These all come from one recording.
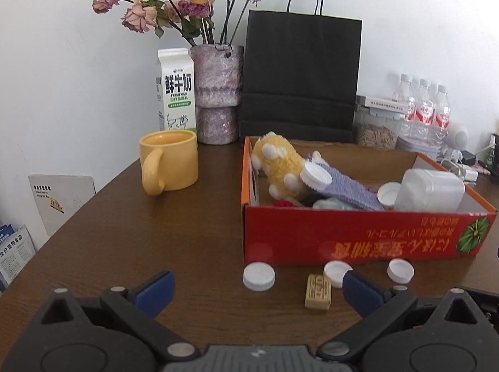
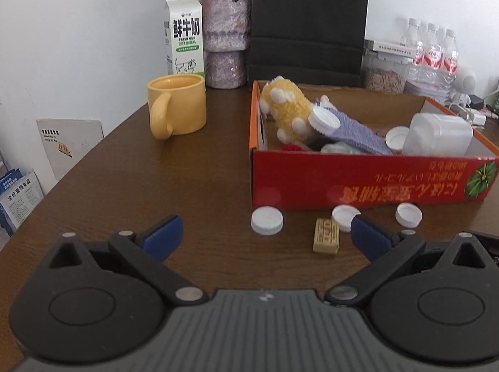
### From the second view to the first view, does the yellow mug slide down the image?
yes

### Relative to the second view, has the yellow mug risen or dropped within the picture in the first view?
dropped

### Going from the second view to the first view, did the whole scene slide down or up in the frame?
down

